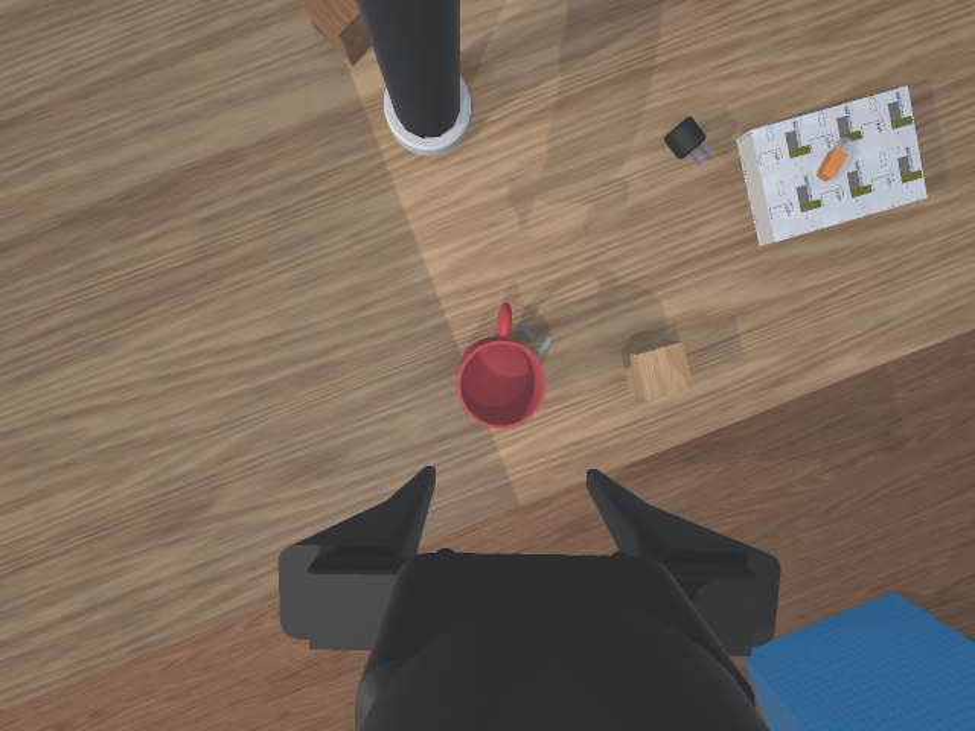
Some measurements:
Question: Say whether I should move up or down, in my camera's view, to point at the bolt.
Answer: up

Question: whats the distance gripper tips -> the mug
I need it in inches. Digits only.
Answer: 14.0

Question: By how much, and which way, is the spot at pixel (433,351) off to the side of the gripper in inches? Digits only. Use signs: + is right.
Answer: -2.7

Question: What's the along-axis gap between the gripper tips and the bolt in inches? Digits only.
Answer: 13.7

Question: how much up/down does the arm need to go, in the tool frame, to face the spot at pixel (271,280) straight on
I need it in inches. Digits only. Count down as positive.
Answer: -3.7

